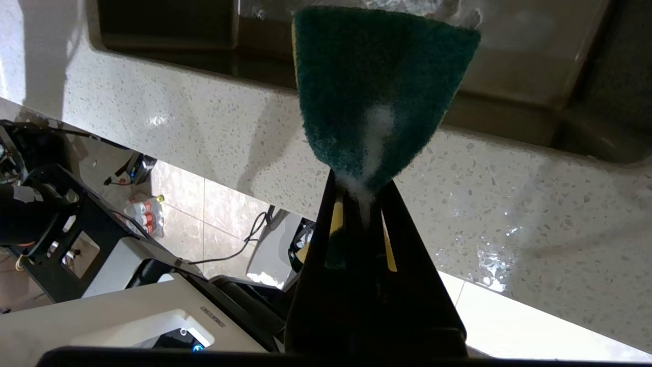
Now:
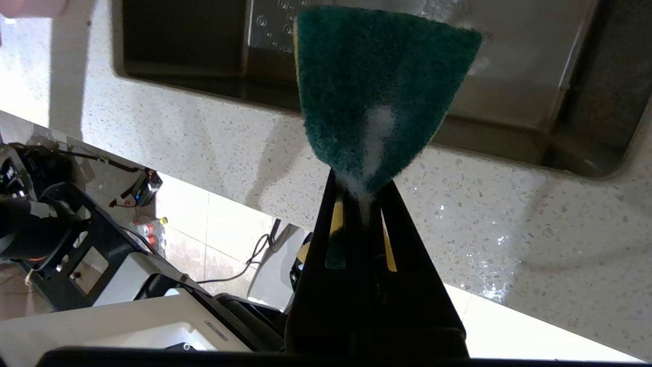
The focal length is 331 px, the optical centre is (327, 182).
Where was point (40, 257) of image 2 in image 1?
[29, 242]
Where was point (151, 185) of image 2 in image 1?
[145, 163]
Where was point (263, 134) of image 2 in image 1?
[255, 115]
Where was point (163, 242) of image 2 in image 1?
[160, 219]
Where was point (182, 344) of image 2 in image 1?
[178, 330]
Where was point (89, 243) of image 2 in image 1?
[79, 227]
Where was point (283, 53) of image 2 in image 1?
[277, 22]
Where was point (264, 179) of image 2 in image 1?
[256, 163]
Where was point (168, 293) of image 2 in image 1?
[162, 279]
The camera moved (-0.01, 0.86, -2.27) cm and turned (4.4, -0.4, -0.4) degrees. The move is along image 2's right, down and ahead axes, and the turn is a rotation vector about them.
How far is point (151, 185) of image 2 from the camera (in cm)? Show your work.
Same point in image 1: (145, 163)
Lens distortion: small
Corrected for the turn = (145, 163) rotated by (-4.4, 0.4, 0.4) degrees = (148, 187)
Shift in x = 148 − 151 = -3 px, too small to triangulate
Estimated depth ≈ 174.8 cm
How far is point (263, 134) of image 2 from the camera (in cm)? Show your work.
Same point in image 1: (255, 115)
Lens distortion: small
Corrected for the turn = (255, 115) rotated by (-4.4, 0.4, 0.4) degrees = (259, 141)
Shift in y = 141 − 134 = 7 px, too small to triangulate
Estimated depth ≈ 30.6 cm
